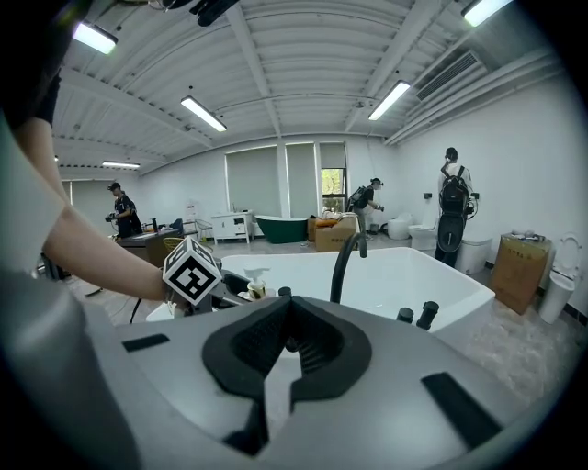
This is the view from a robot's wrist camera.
distance camera to pixel (176,149) (feet) ... 9.6
range pixel (263,108) to pixel (332,245) (feet) ... 9.7
pixel (297,287) depth value (feet) ... 3.4
camera depth of pixel (263,108) (feet) ... 7.1
estimated depth of pixel (212,140) (feet) ... 10.0
pixel (412,190) distance from lens (feet) ... 8.9
more distant of pixel (301,187) / pixel (332,245) ... pixel (301,187)
pixel (176,149) to pixel (301,187) straight line (feet) ... 12.6
